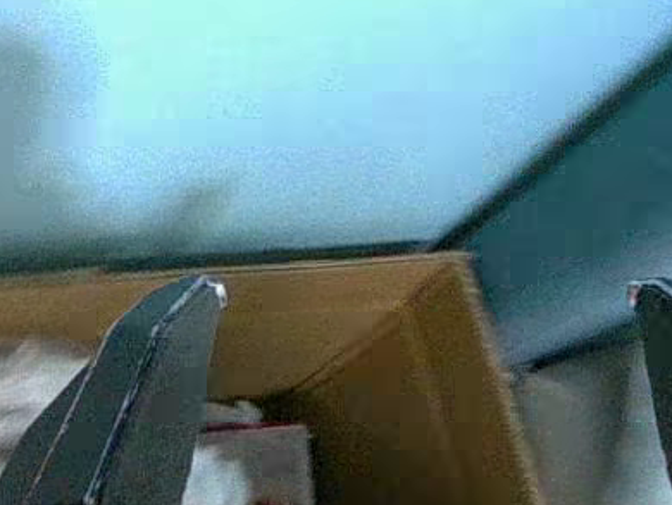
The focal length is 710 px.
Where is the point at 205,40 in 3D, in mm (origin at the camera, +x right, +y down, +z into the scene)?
(-51, -84, 277)

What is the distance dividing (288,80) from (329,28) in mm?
35

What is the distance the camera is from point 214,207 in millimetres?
399

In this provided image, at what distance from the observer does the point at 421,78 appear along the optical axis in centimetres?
33.5

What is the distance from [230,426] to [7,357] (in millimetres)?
317

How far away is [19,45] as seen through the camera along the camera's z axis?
260 millimetres

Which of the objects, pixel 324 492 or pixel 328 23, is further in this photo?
pixel 324 492

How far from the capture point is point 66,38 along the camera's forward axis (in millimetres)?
262

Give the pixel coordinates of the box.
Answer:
[407, 404]

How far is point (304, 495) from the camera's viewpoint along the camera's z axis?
0.67 meters

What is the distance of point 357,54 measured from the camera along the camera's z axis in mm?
307

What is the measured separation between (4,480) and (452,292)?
44.3cm

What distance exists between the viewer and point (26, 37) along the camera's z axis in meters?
0.26

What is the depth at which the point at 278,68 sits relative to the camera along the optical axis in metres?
0.30

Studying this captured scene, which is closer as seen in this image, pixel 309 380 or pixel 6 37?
pixel 6 37

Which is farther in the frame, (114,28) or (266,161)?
(266,161)

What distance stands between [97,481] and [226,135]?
28.3cm

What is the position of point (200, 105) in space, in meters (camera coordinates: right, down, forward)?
(-0.060, -0.066, 0.314)
